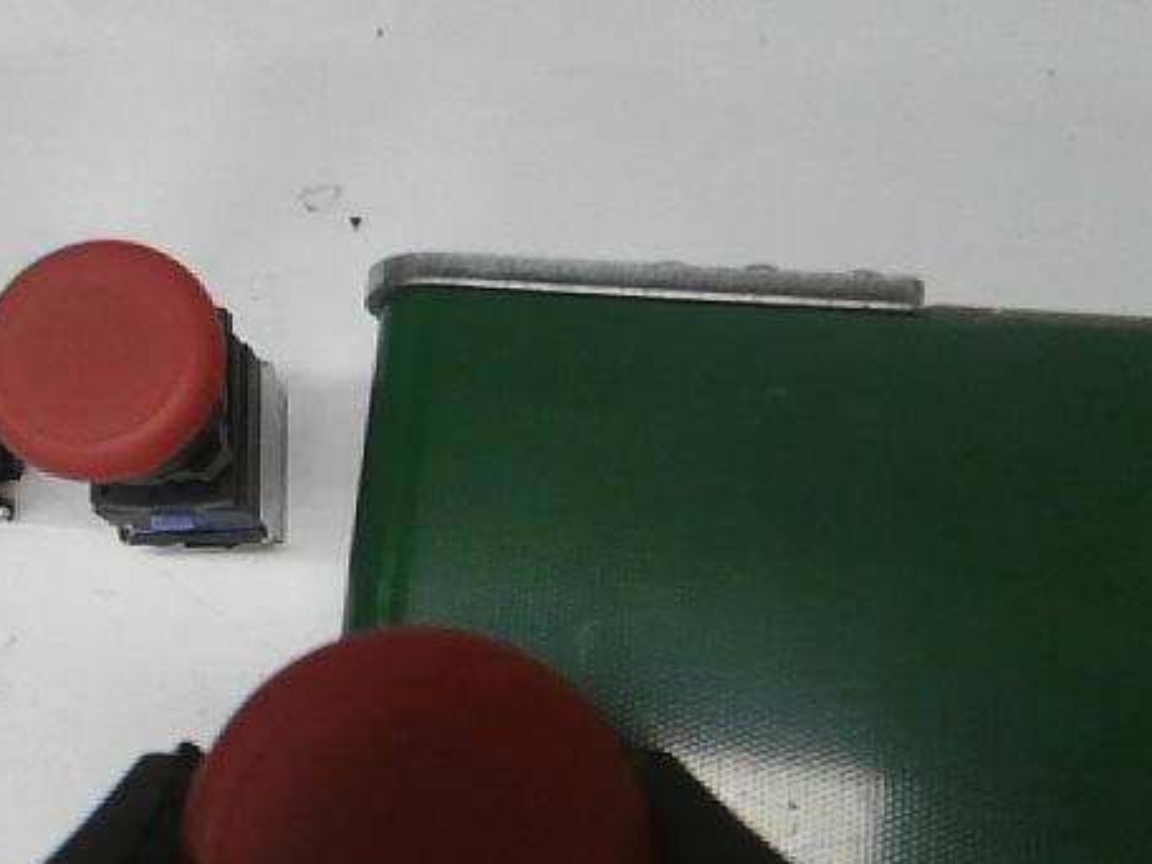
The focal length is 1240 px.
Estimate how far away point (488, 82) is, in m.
0.270
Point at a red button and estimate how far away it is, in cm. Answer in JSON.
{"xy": [102, 360], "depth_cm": 18.6}
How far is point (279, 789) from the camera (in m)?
0.103
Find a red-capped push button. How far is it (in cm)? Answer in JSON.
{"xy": [418, 827], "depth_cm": 10.1}
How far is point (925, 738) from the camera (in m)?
0.170
